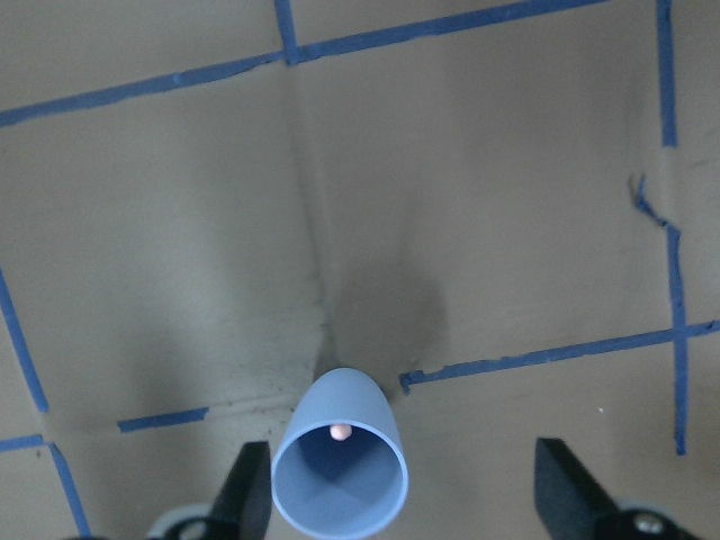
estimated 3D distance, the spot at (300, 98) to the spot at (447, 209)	124 mm
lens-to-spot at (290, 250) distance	369 mm
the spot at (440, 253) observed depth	368 mm
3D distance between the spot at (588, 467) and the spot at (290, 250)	285 mm
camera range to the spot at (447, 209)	361 mm
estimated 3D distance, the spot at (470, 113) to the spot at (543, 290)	136 mm
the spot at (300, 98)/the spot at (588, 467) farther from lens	the spot at (588, 467)
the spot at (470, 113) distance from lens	346 mm
